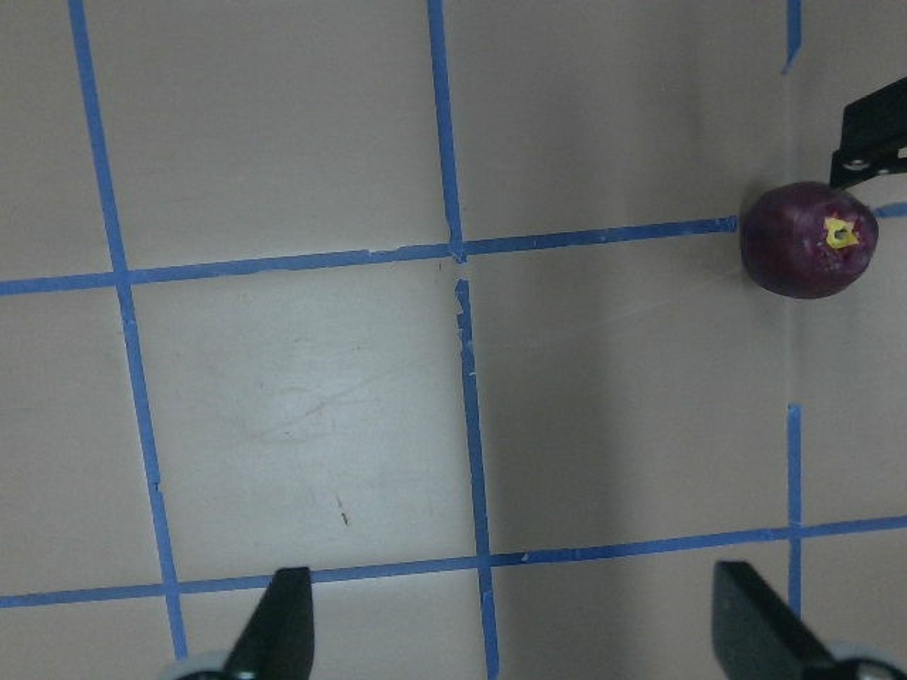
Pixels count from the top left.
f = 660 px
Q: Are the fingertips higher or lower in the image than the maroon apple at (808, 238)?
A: lower
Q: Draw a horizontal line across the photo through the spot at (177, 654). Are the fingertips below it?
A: no
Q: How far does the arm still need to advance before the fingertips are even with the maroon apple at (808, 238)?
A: 251mm
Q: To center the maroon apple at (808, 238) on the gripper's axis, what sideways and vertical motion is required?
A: 198mm right / 93mm up
